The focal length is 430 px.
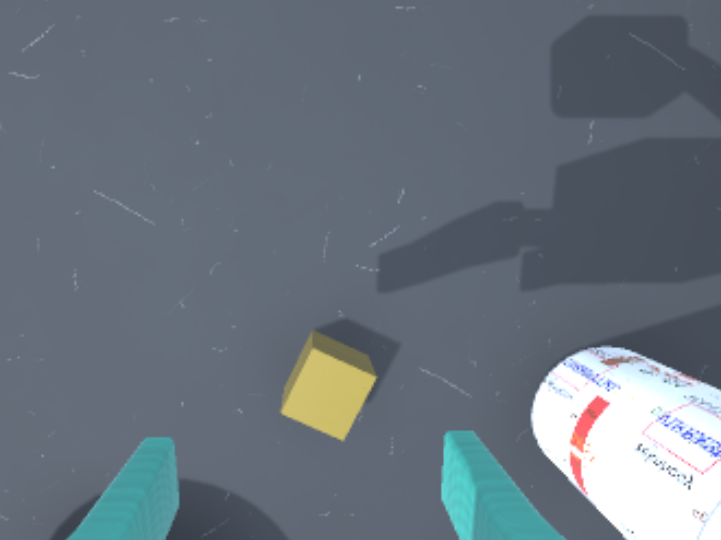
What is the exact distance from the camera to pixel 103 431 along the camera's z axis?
0.223 m

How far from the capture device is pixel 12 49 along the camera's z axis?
0.194m

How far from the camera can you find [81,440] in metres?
0.222

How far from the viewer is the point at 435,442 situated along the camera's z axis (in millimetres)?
247

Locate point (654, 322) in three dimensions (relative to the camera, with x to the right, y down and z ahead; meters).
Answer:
(0.154, 0.029, 0.253)

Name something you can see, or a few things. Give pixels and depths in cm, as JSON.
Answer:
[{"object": "can", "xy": [719, 499], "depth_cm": 14.6}, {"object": "block", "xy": [328, 385], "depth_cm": 20.3}]

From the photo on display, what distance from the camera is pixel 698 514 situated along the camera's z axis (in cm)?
14.9

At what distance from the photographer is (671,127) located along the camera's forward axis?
0.239 metres

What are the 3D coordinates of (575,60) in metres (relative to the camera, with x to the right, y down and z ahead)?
(0.101, -0.101, 0.228)

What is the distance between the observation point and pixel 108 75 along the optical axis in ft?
0.660

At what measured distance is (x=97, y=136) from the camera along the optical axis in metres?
0.204
